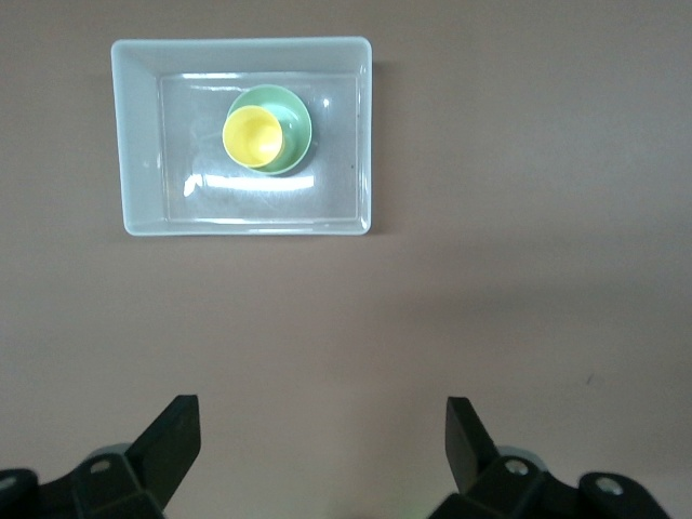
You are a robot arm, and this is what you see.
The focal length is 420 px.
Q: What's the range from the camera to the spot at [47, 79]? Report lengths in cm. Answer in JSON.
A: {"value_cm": 61.4}
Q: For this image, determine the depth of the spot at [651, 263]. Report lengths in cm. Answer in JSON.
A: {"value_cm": 64.3}
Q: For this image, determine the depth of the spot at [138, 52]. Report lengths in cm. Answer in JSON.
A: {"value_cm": 52.9}
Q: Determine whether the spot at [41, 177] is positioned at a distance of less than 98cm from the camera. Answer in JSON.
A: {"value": true}
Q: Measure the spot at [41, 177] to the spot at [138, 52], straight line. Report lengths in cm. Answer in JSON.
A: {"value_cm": 26.6}
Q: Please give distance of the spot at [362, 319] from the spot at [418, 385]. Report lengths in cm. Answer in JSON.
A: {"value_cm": 14.2}
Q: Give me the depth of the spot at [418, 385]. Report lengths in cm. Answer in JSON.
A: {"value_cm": 67.2}
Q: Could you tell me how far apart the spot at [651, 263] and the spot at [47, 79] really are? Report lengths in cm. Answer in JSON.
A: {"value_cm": 95.4}
